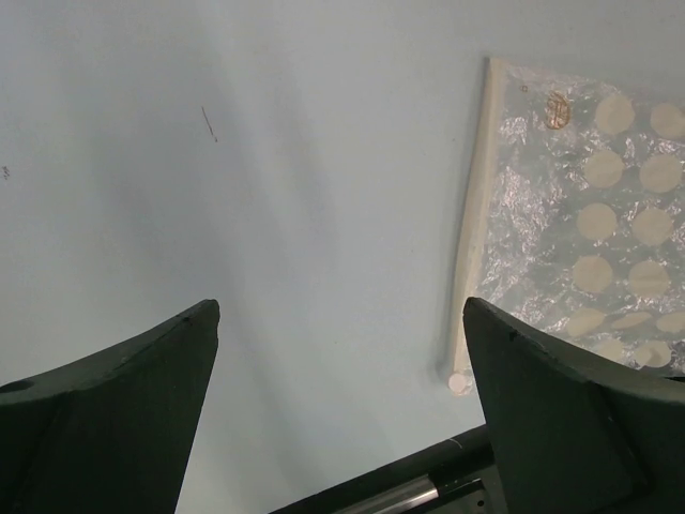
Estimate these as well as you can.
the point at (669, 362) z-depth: 392 millimetres
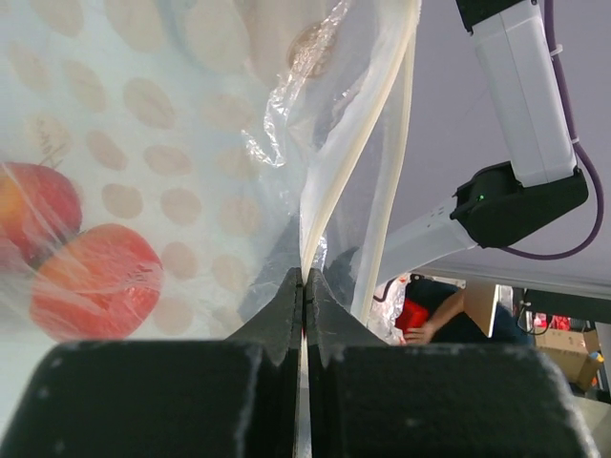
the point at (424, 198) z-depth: 856 millimetres
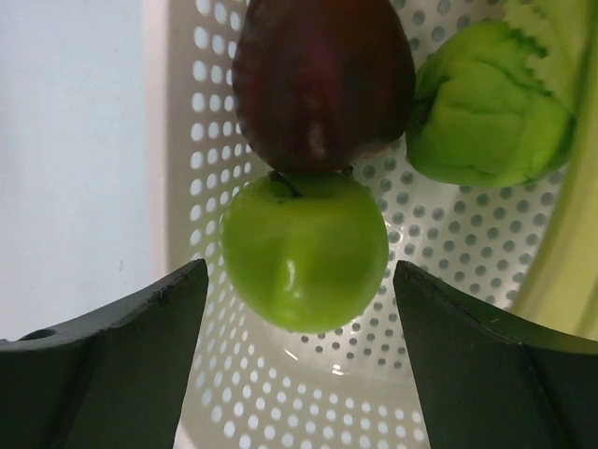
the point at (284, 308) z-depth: 146 millimetres
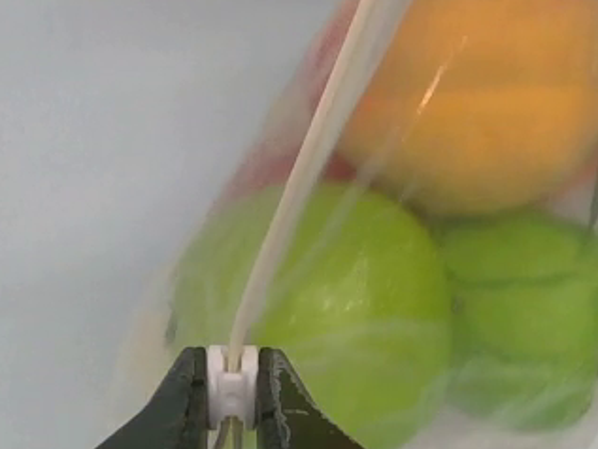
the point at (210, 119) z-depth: 377 millimetres
